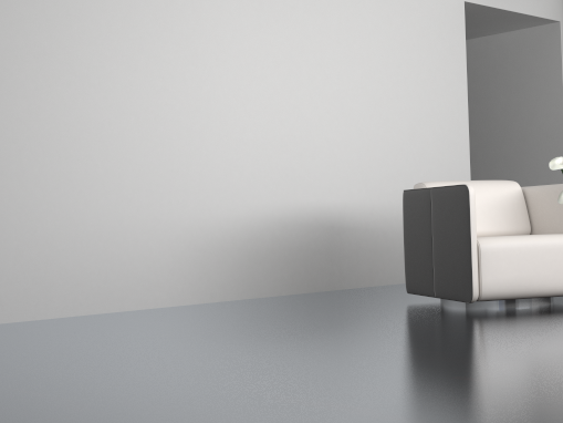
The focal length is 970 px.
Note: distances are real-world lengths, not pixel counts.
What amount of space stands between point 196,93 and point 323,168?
1.16m

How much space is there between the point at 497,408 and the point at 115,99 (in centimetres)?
379

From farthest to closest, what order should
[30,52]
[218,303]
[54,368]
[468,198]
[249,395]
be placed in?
1. [218,303]
2. [30,52]
3. [468,198]
4. [54,368]
5. [249,395]

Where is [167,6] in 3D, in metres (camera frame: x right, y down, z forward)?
(-0.70, -1.27, 6.01)

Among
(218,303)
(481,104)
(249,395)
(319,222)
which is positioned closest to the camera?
(249,395)

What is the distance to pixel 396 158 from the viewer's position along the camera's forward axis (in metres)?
7.31

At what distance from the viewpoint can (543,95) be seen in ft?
29.4

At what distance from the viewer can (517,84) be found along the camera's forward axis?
9.19m

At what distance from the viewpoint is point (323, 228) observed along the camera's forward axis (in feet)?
22.3

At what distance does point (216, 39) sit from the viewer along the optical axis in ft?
20.5

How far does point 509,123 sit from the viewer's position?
9.27m

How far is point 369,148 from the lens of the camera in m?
7.13

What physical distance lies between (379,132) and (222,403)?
4.69m

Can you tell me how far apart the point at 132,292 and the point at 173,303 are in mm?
297

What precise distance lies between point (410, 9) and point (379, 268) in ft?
6.66

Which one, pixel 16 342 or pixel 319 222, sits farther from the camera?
pixel 319 222

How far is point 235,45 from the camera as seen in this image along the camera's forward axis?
634 cm

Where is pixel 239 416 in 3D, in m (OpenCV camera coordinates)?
(-0.11, 0.53, 2.54)

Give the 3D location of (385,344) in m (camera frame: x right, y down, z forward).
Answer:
(0.41, 0.52, 3.84)

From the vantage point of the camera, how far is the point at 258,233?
6.43m

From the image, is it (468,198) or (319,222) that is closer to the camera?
(468,198)

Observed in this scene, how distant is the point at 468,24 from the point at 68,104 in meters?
4.57
